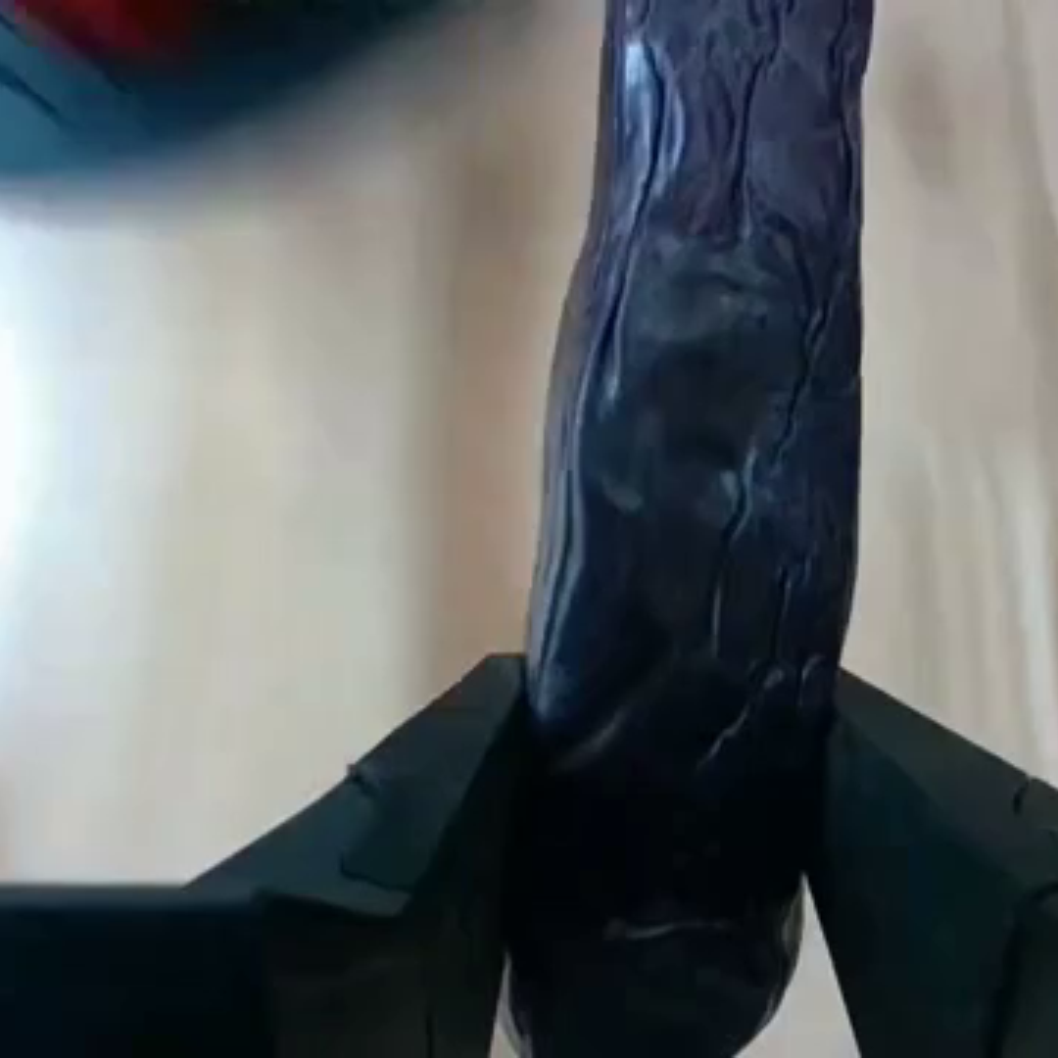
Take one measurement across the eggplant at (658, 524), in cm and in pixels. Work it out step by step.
True size ≈ 2.9 cm
Edges: (545, 514), (852, 542)
Apparent size = sqrt((852 - 545)^2 + (542 - 514)^2) = 308 px
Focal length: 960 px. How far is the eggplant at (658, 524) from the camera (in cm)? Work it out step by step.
Depth = focal length * true size / apparent size = 960 * 2.9 / 308 = 9.0 cm
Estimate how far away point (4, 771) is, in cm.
27.8
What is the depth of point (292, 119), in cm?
31.5
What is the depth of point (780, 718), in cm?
8.8
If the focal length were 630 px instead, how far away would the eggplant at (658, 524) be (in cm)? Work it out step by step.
Depth = focal length * true size / apparent size = 630 * 2.9 / 308 = 5.9 cm
